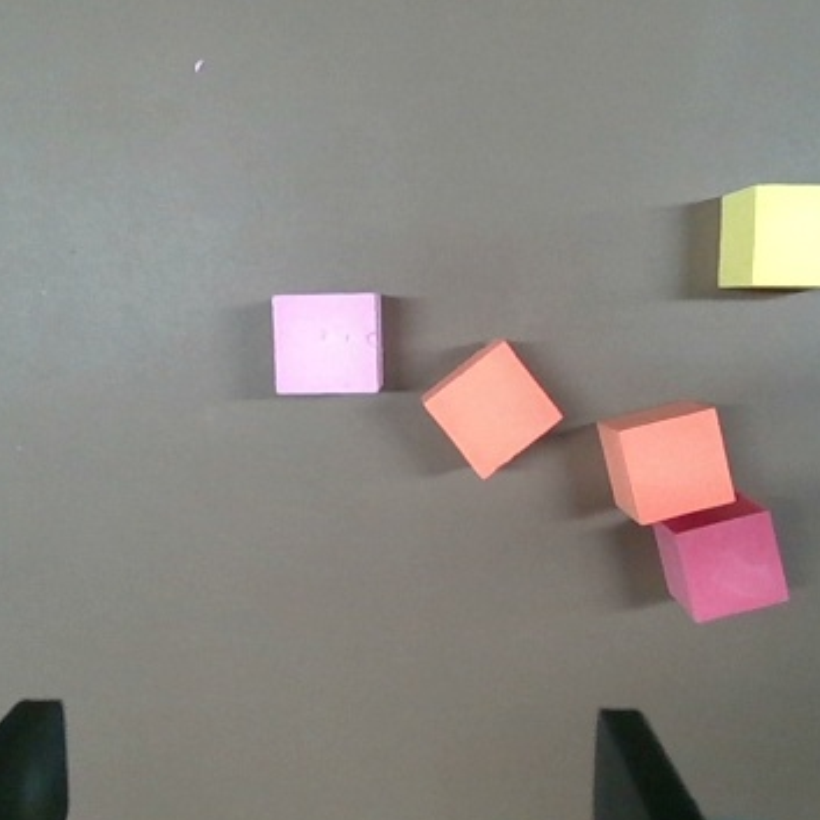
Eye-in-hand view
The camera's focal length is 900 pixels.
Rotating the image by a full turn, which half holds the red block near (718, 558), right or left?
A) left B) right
B)
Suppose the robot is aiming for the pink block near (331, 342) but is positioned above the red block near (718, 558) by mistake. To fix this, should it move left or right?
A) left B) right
A)
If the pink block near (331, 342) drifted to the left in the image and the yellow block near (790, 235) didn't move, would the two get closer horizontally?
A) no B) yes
A)
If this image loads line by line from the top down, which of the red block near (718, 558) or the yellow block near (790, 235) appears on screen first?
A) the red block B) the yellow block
B)
